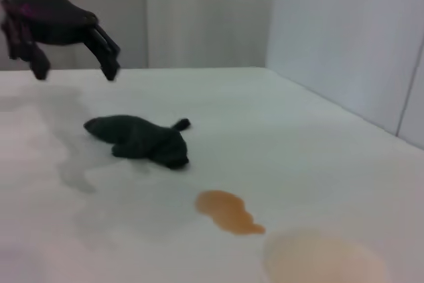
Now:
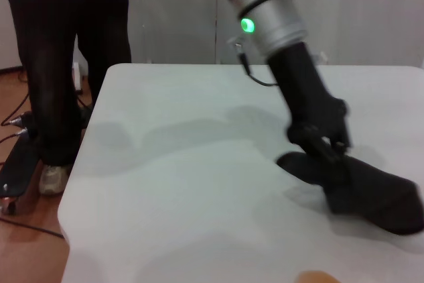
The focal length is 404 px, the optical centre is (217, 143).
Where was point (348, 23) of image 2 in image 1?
[202, 55]
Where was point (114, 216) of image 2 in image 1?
[8, 179]
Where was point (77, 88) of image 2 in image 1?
out of view
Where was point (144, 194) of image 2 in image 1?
[36, 161]
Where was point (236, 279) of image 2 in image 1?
[144, 204]
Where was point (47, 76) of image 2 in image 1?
out of view
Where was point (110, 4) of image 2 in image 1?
out of view
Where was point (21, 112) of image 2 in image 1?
out of view
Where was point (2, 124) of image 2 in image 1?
out of view
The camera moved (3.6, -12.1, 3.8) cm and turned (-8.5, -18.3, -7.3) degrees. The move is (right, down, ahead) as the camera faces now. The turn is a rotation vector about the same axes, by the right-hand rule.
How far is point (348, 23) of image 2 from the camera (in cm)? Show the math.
Match in image 1: (202, 55)
Lens distortion: small
Without the rotation = (202, 55) rotated by (8.5, 18.3, 7.3) degrees = (353, -9)
Parallax in y = -9 - 23 = -32 px
Pixels from centre = -9 - 143 = -152 px
Depth = (focal length * move down - pixels from centre * move ahead) / parallax = (404 * (-12.1) - (-152) * 3.8) / (-32) = (-4888.4 - (-577.6)) / (-32) = -4310.8 / (-32) = 134.7 cm
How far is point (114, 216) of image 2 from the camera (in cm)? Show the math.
Match in image 1: (8, 179)
Lens distortion: small
Without the rotation = (8, 179) rotated by (8.5, 18.3, 7.3) degrees = (153, 102)
Parallax in y = 102 - 216 = -114 px
Pixels from centre = 102 - 143 = -41 px
Depth = (focal length * move down - pixels from centre * move ahead) / parallax = (404 * (-12.1) - (-41) * 3.8) / (-114) = (-4888.4 - (-155.8)) / (-114) = -4732.6 / (-114) = 41.5 cm
